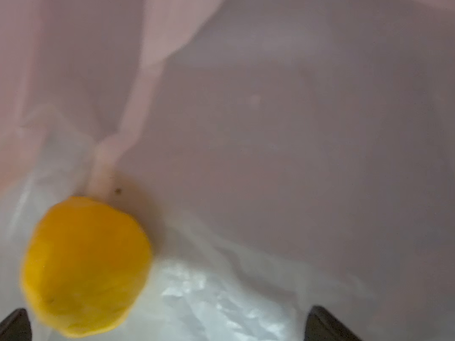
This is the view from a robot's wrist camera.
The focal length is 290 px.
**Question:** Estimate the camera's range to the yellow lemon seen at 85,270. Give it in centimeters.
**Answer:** 10.7 cm

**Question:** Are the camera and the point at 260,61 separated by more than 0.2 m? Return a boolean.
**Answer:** false

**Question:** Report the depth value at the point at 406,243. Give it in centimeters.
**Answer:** 11.4 cm

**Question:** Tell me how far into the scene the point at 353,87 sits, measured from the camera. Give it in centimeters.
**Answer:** 11.3 cm

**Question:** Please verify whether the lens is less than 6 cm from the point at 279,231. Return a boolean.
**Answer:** false

